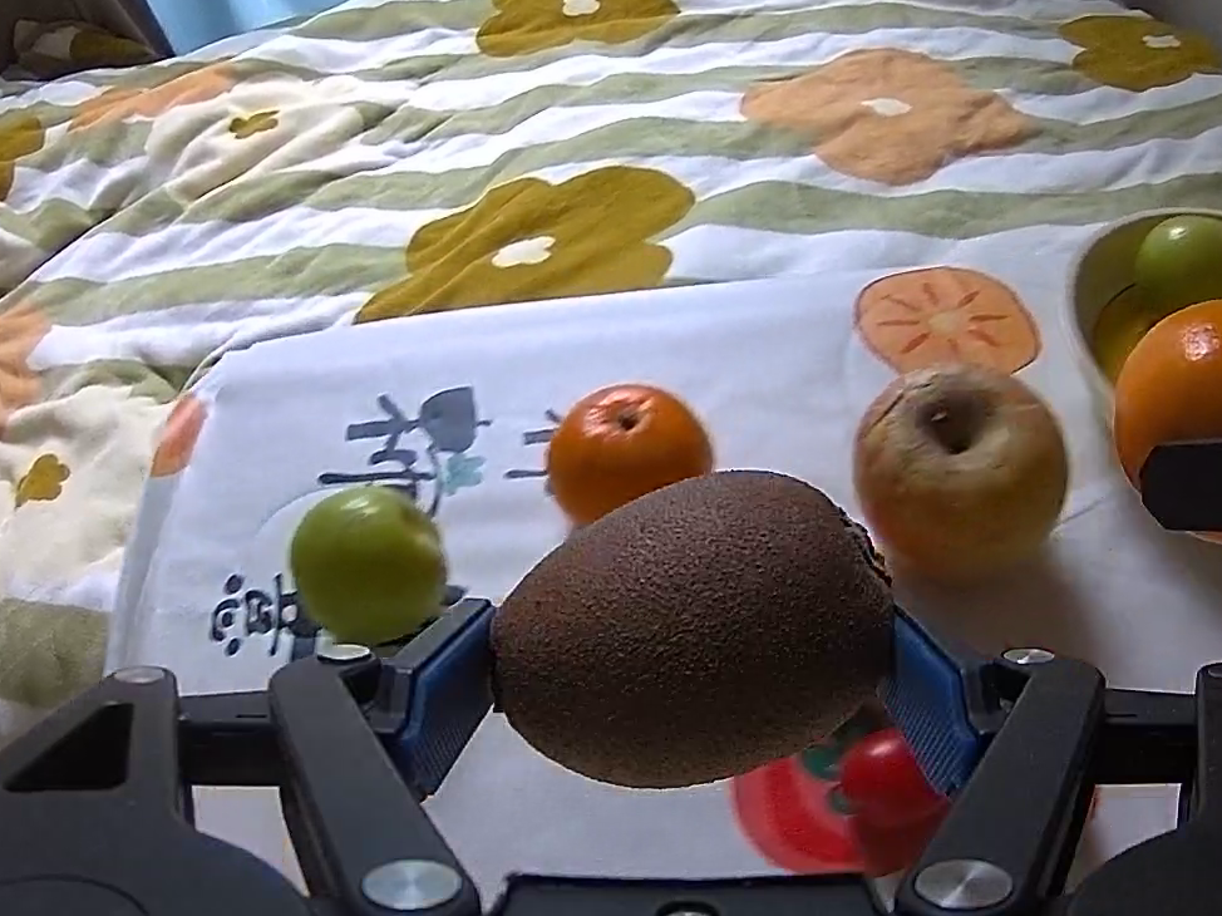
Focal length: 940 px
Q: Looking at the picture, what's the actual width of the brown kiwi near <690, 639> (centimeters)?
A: 5.9 centimetres
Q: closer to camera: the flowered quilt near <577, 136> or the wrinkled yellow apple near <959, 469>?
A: the wrinkled yellow apple
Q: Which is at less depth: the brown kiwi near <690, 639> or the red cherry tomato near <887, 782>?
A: the brown kiwi
